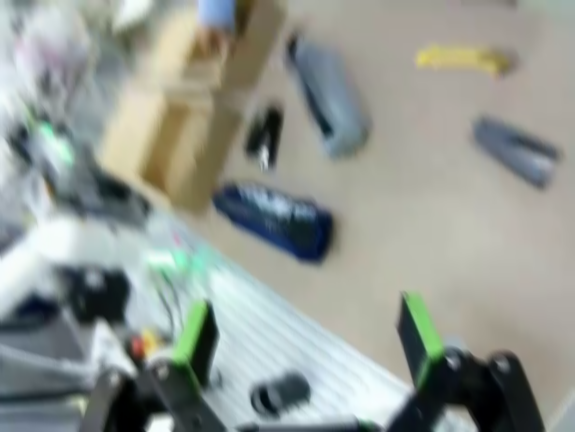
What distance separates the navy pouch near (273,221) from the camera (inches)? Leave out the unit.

18.3

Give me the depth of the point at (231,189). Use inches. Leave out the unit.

21.5

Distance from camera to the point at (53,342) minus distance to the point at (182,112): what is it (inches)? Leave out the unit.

72.9

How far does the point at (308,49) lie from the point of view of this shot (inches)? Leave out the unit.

18.3

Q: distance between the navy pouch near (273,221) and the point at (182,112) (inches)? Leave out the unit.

17.3

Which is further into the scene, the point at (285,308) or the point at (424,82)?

point at (285,308)

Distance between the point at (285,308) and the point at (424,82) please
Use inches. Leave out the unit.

20.3

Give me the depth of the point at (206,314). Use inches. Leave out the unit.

5.0

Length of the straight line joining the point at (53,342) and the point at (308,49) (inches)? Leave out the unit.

139.9

